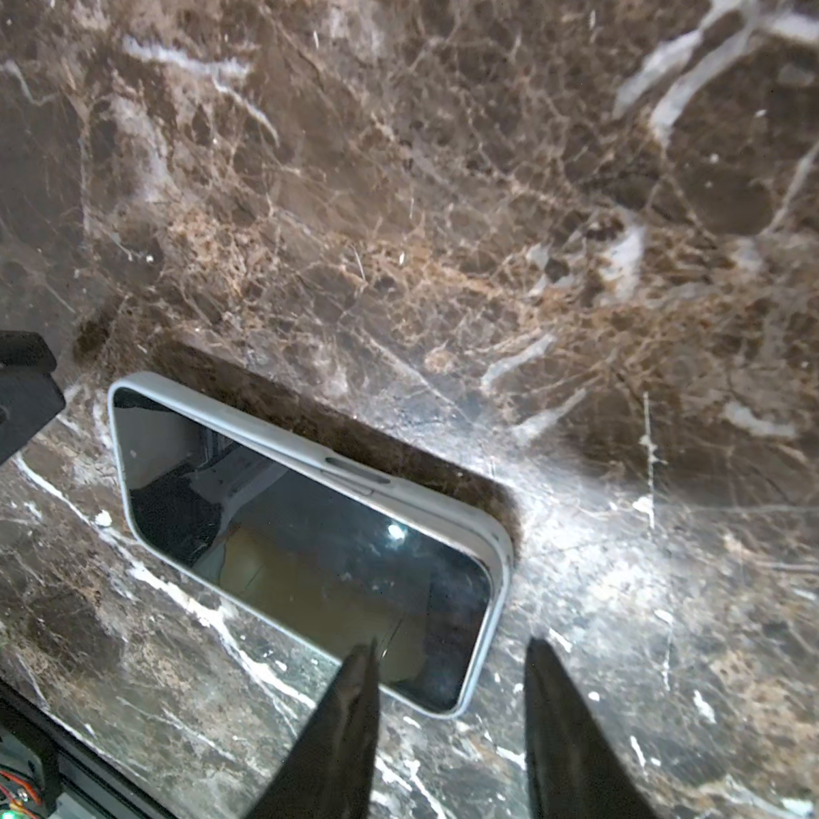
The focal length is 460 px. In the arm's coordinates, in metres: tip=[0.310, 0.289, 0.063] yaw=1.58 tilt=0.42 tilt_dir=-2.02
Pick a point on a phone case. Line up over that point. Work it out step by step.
Phone case: at (487, 547)
Where the gripper would land: (493, 568)
Gap right in the image ≈ -0.002 m
Gap up in the image ≈ 0.005 m
Image right, in the arm's axes = (cos(yaw), sin(yaw)) = (cos(1.58), sin(1.58)) = (-0.009, 1.000)
Image up, in the arm's axes = (-sin(yaw), cos(yaw)) = (-1.000, -0.009)
Move = gap right · image right + gap up · image up = -0.002 · (-0.009, 1.000) + 0.005 · (-1.000, -0.009) = (-0.005, -0.002) m
New position = tip + move = (0.310, 0.289) + (-0.005, -0.002) = (0.305, 0.287) m
Distance to move = √((-0.005)² + (-0.002)²) = 0.005 m
Lined up before moving (within 0.02 m)? 0.005 < 0.02, so yes
